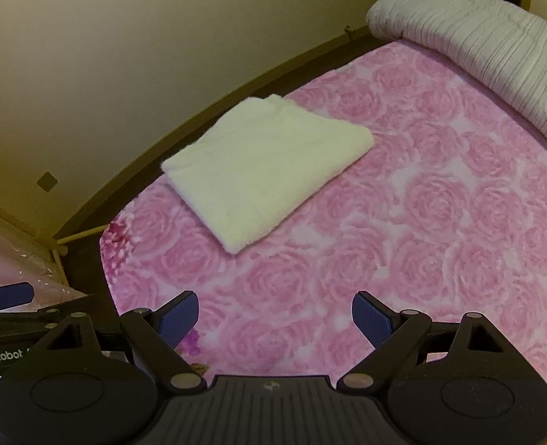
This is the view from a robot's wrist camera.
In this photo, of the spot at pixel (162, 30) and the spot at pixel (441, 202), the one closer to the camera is the spot at pixel (441, 202).
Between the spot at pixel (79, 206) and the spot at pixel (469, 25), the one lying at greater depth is the spot at pixel (79, 206).
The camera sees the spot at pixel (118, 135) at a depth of 116.5 cm.
